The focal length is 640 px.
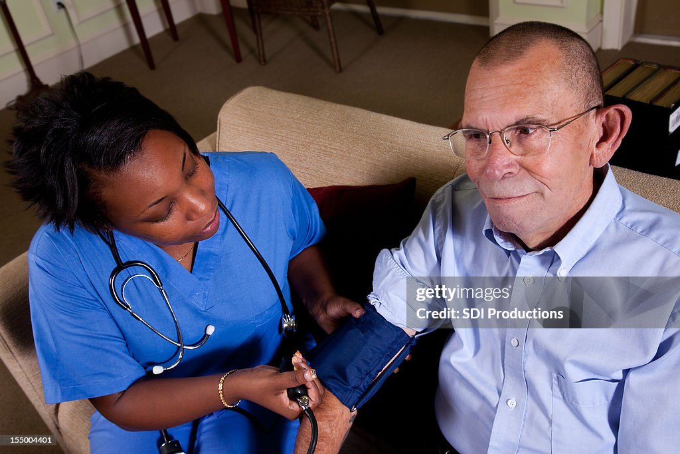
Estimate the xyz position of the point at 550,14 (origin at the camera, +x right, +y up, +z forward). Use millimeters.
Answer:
(1118, 1124, 3395)

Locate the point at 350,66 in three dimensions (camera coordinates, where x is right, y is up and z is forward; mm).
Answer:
(66, 971, 3869)

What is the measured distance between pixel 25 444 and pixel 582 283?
1.84 m

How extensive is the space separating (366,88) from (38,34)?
2.14 m

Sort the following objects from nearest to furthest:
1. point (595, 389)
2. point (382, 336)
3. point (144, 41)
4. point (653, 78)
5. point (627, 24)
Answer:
point (595, 389), point (382, 336), point (653, 78), point (627, 24), point (144, 41)

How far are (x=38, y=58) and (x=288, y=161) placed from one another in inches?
123

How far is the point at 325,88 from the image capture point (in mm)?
3674

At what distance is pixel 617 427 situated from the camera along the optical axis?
1.02 meters

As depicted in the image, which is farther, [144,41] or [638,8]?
[144,41]

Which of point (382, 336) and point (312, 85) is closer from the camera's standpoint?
point (382, 336)

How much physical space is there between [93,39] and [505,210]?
407cm

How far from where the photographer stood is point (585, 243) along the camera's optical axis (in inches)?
38.6

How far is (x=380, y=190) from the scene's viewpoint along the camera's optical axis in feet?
4.52

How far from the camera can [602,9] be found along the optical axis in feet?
11.1

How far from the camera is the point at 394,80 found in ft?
12.0

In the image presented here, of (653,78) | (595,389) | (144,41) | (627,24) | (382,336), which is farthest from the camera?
(144,41)

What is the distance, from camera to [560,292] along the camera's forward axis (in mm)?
1034

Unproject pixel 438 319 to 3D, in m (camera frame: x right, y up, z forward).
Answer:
(0.19, -0.18, 1.24)

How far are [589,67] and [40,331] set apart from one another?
41.4 inches

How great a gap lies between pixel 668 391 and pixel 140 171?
2.86 feet

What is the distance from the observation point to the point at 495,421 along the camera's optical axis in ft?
3.61

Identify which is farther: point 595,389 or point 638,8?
point 638,8

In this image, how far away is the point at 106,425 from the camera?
4.55 feet
